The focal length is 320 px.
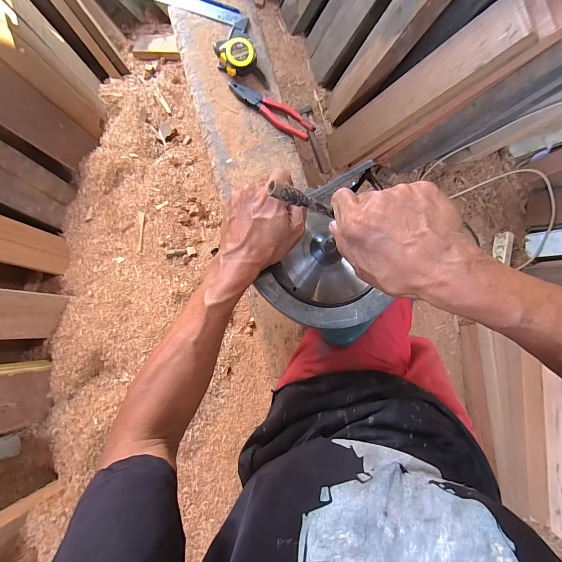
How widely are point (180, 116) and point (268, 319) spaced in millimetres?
806

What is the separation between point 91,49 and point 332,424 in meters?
1.27

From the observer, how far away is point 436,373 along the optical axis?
0.58 meters

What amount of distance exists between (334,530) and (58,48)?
1.19m

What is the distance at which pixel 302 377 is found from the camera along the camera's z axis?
0.49m

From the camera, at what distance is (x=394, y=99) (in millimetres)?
1051

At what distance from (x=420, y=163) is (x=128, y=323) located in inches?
46.13

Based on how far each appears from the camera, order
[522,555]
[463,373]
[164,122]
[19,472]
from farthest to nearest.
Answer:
[463,373], [164,122], [19,472], [522,555]

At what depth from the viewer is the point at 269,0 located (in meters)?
1.28

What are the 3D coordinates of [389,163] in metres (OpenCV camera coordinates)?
(0.425, -0.460, 1.242)

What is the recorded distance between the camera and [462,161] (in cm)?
131.4

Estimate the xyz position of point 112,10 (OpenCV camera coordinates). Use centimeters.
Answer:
(-59.9, -96.2, 113.0)

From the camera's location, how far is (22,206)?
770 mm

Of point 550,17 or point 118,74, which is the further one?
point 118,74

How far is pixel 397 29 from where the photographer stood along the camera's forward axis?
91.8 cm

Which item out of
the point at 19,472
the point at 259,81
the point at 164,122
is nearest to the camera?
the point at 259,81

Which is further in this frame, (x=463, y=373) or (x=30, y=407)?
(x=463, y=373)

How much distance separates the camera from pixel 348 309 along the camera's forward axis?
0.41 m

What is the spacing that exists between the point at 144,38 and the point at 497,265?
1.36 meters

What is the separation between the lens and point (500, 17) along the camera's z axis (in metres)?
0.79

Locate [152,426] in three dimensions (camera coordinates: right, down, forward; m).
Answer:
(-0.129, 0.146, 0.319)

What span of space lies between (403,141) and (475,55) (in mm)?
332

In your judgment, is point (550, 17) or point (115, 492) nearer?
point (115, 492)
